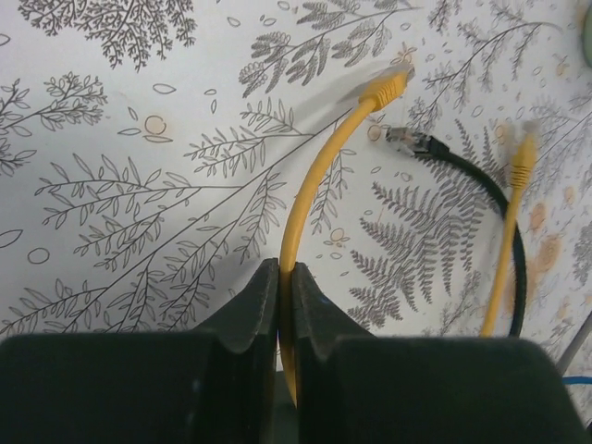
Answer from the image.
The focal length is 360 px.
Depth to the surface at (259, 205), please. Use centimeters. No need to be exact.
Looks like 16 centimeters.

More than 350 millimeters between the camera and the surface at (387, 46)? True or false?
false

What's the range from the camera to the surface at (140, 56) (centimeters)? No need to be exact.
13 centimeters.

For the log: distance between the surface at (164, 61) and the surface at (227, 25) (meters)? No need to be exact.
Around 0.03 meters.

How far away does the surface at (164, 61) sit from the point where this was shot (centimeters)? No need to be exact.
14 centimeters, roughly.

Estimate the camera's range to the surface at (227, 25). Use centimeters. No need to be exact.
14 centimeters from the camera.

